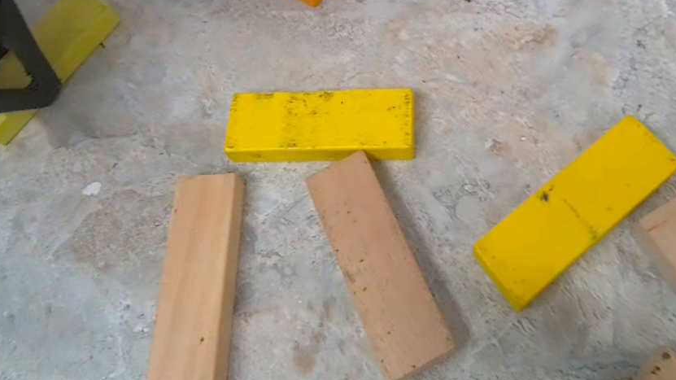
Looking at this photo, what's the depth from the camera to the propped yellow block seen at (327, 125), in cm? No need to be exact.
26cm
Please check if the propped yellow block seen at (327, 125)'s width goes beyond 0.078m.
No
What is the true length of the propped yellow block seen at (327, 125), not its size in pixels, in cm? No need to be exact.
9cm
